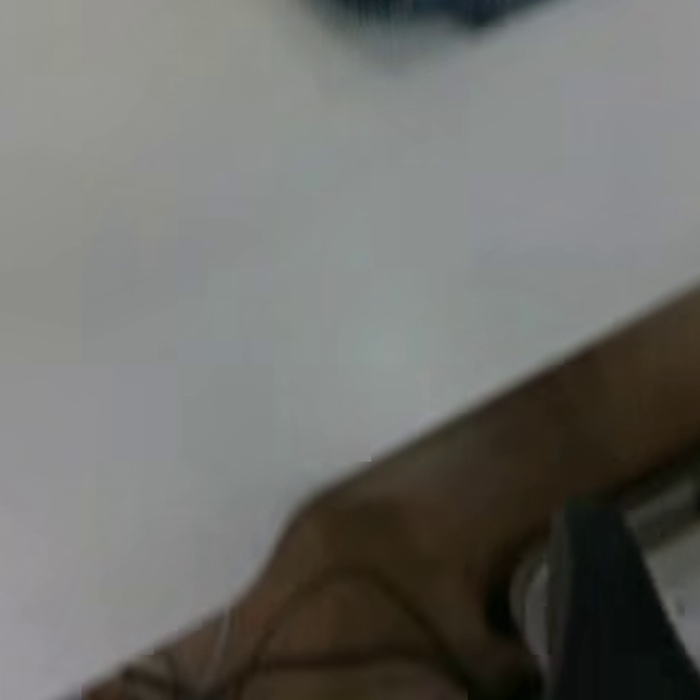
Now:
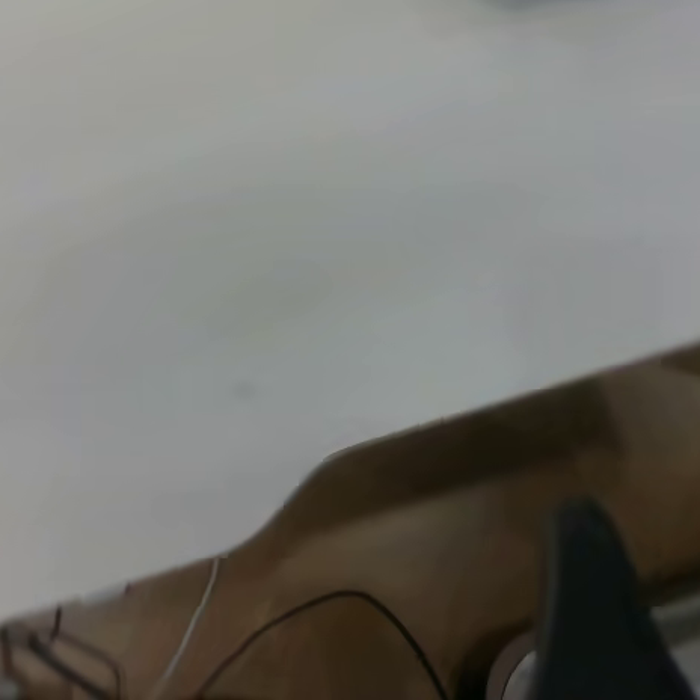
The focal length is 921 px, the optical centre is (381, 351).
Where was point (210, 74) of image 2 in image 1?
[115, 200]
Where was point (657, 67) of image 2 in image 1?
[521, 105]
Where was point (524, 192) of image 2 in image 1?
[425, 250]
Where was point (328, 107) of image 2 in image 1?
[231, 208]
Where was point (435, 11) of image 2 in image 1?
[309, 93]
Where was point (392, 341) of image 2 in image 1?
[337, 415]
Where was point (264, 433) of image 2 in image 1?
[241, 526]
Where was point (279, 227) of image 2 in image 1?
[212, 332]
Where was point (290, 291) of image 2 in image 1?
[235, 390]
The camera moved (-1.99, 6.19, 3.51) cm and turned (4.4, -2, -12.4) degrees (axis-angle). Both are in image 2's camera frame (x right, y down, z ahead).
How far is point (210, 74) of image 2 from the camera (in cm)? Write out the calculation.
Same point in image 1: (115, 200)
Lens distortion: small
Without the rotation = (115, 200) rotated by (-4.4, 2, 12.4) degrees = (182, 223)
Parallax in y = 223 - 74 = 149 px
Pixels from centre = 223 - 351 = -128 px
Depth = (focal length * move down - pixels from centre * move ahead) / parallax = (921 * 6.19 - (-128) * 3.51) / 149 = (5700.99 - (-449.28)) / 149 = 6150.27 / 149 = 41.3 cm
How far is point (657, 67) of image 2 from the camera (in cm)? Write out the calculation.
Same point in image 1: (521, 105)
Lens distortion: small
Without the rotation = (521, 105) rotated by (-4.4, 2, 12.4) degrees = (593, 216)
Parallax in y = 216 - 67 = 149 px
Pixels from centre = 216 - 351 = -135 px
Depth = (focal length * move down - pixels from centre * move ahead) / parallax = (921 * 6.19 - (-135) * 3.51) / 149 = (5700.99 - (-473.85)) / 149 = 6174.84 / 149 = 41.4 cm
